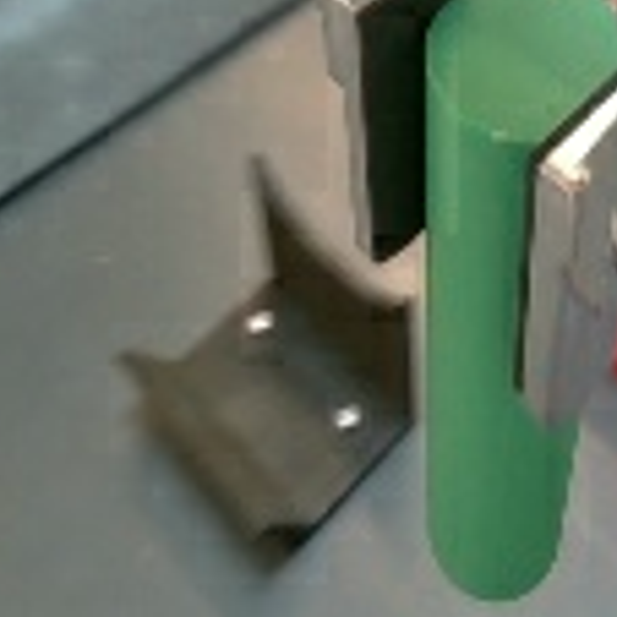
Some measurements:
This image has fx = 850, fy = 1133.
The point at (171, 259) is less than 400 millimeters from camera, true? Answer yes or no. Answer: no
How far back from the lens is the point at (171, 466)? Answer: 476 millimeters
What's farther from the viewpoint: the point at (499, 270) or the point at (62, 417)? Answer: the point at (62, 417)
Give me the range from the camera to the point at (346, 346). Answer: 481 millimeters
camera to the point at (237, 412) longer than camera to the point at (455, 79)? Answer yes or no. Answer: yes
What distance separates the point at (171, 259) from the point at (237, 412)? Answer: 113 millimeters
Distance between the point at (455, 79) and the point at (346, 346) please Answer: 357 millimeters
